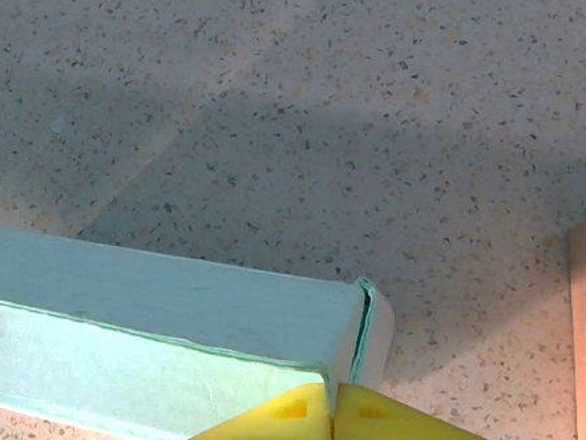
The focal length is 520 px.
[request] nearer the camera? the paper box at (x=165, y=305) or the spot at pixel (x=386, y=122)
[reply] The paper box at (x=165, y=305) sits closer.
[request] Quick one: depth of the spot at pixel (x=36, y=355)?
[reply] Around 12 centimeters.
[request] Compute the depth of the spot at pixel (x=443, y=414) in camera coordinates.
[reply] The camera is 20 centimeters from the spot at pixel (x=443, y=414).
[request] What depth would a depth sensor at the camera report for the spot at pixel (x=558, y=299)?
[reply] I'd estimate 20 centimeters.
